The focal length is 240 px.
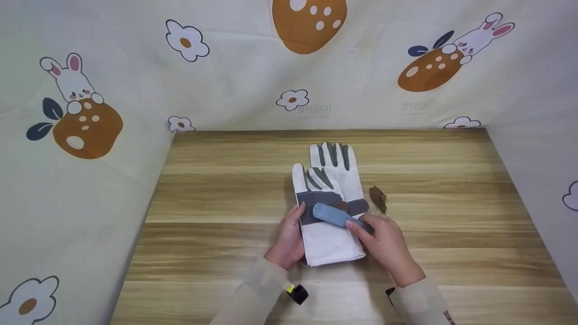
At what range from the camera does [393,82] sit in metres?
0.57

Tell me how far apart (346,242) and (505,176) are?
51.1 centimetres

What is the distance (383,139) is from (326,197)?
1.016 ft

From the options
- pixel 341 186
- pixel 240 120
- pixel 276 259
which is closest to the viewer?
pixel 276 259

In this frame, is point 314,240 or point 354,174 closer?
point 314,240

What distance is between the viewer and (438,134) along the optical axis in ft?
2.41

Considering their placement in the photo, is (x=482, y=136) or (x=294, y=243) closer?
(x=294, y=243)

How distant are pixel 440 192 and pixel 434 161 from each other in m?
0.09

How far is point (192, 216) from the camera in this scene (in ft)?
2.08

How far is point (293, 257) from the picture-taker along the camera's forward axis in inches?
18.78

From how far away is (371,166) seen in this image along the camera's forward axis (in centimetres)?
68.2

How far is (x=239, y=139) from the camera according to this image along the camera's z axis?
0.77 meters

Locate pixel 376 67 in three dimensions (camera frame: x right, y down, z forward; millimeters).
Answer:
(189, -209, 531)

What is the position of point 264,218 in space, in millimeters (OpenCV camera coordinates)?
(-76, 154, 627)

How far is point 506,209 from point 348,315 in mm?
486

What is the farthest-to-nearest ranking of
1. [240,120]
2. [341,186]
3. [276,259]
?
1. [240,120]
2. [341,186]
3. [276,259]

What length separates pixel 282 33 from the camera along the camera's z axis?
43.1cm

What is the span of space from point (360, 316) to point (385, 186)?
32.1cm

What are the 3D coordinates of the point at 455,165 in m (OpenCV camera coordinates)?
(0.466, 0.013, 0.675)

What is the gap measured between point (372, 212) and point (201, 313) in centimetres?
46.3

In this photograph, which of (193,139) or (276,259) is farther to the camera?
(193,139)

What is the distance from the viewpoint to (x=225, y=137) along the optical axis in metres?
0.77

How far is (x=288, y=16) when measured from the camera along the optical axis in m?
0.41
